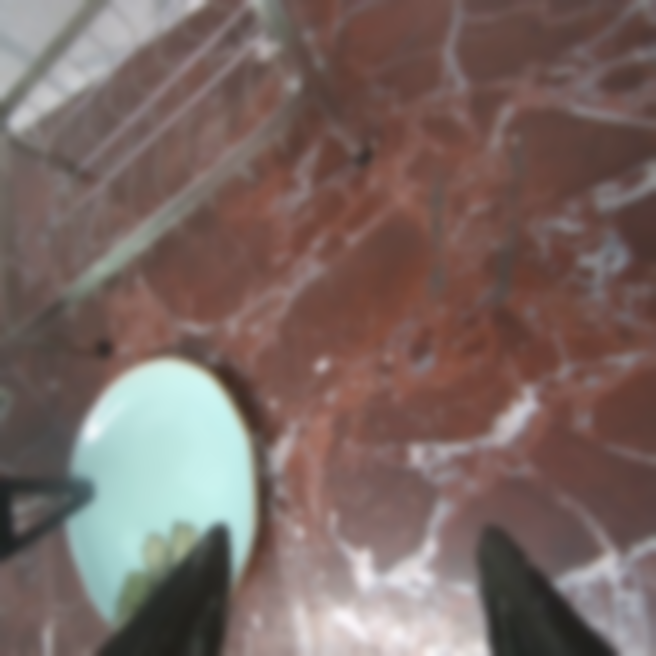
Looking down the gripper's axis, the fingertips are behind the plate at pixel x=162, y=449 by 18 centimetres.
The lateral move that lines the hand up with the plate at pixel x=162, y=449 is 16 centimetres left.
